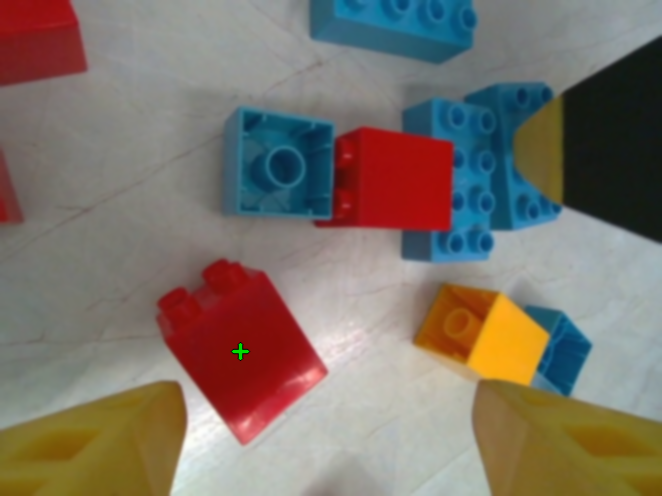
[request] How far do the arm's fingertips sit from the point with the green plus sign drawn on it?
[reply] around 0.031 metres
